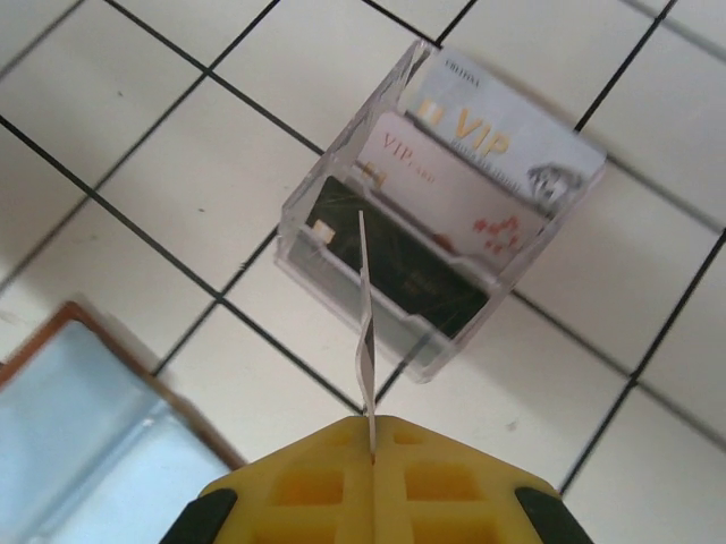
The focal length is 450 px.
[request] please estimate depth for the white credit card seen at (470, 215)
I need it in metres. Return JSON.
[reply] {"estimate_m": 0.200}
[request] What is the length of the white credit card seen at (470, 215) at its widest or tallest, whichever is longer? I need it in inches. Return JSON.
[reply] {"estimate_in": 3.3}
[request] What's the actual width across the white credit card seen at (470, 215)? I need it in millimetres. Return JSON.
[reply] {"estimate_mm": 34}
